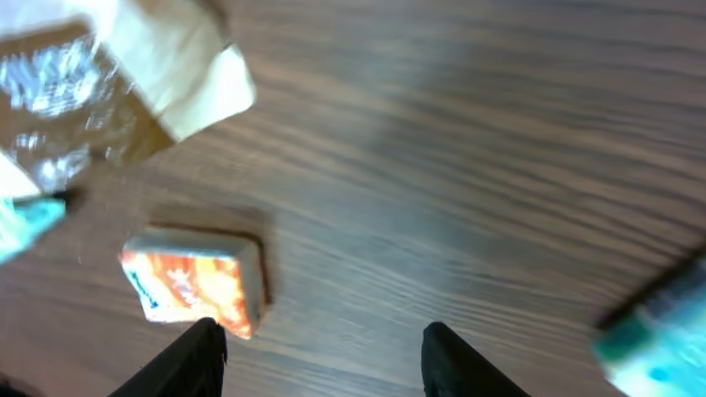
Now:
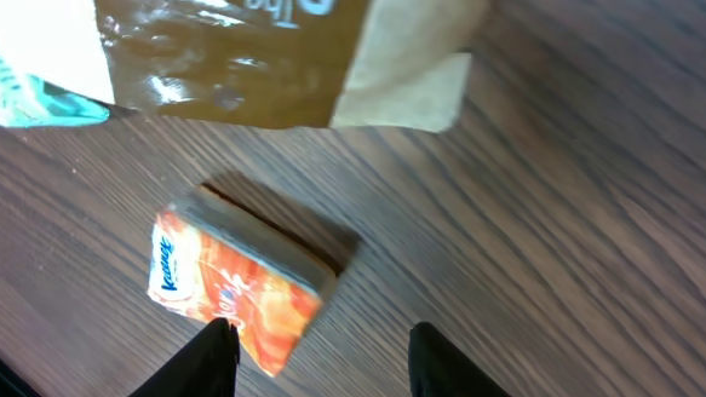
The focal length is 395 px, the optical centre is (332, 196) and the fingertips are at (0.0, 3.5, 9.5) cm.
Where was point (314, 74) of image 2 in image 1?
[127, 112]
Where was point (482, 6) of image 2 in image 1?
[205, 16]
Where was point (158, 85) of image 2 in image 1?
[54, 166]
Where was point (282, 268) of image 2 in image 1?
[205, 252]
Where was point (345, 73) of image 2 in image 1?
[143, 102]
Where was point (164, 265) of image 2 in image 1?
[142, 290]
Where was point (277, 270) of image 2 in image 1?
[202, 255]
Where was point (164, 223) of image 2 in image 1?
[124, 259]
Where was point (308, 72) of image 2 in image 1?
[120, 114]
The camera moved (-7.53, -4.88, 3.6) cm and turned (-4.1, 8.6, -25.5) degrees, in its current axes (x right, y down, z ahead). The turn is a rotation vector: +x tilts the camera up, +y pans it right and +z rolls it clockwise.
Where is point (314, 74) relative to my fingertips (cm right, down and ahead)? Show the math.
In image 1: (127, 112)
Lens distortion: small
With the camera's turn undone = (127, 112) rotated by (4.1, -8.6, 25.5) degrees = (112, -30)
Parallax in x = 112 - 314 = -202 px
Pixels from centre = 112 - 332 = -220 px
Depth = (focal length * move right - pixels from centre * move ahead) / parallax = (395 * (-7.53) - (-220) * 3.6) / (-202) = (-2974.35 - (-792)) / (-202) = -2182.35 / (-202) = 10.8 cm
Right of the camera = (x - centre x) * depth / focal length = (314 - 332) * 10.8 / 395 = -0.5 cm
Down from the camera = (y - centre y) * depth / focal length = (74 - 196) * 10.8 / 395 = -3.3 cm
From the fingertips = (right, down, depth) - fingertips = (-0.5, -3.3, 10.8) - (0.0, 3.5, 9.5) = (-0.5, -6.8, 1.3) cm
Would the fingertips close on that exact spot? no
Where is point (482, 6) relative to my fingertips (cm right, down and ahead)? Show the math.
In image 1: (205, 16)
Lens distortion: small
With the camera's turn undone = (205, 16) rotated by (4.1, -8.6, 25.5) degrees = (238, -83)
Parallax in x = 238 - 482 = -244 px
Pixels from centre = 238 - 332 = -94 px
Depth = (focal length * move right - pixels from centre * move ahead) / parallax = (395 * (-7.53) - (-94) * 3.6) / (-244) = (-2974.35 - (-338.4)) / (-244) = -2635.95 / (-244) = 10.8 cm
Right of the camera = (x - centre x) * depth / focal length = (482 - 332) * 10.8 / 395 = 4.1 cm
Down from the camera = (y - centre y) * depth / focal length = (6 - 196) * 10.8 / 395 = -5.2 cm
From the fingertips = (right, down, depth) - fingertips = (4.1, -5.2, 10.8) - (0.0, 3.5, 9.5) = (4.1, -8.7, 1.3) cm
Would the fingertips close on that exact spot? no
